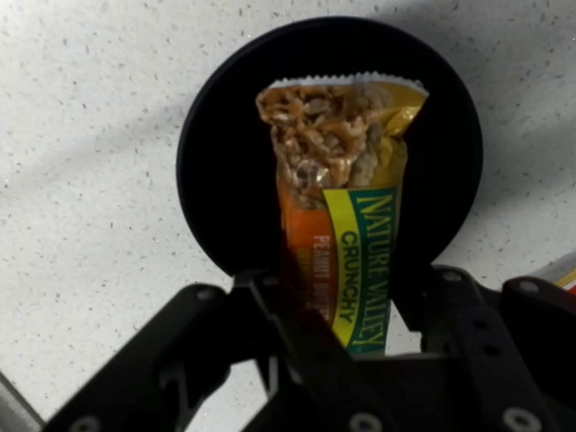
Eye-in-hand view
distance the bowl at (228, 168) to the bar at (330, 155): 2.5 in
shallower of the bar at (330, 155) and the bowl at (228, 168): The bar
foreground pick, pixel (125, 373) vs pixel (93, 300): Pixel (125, 373)
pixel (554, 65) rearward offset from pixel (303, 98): 3.4 in
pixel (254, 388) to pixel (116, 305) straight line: 4.5 in
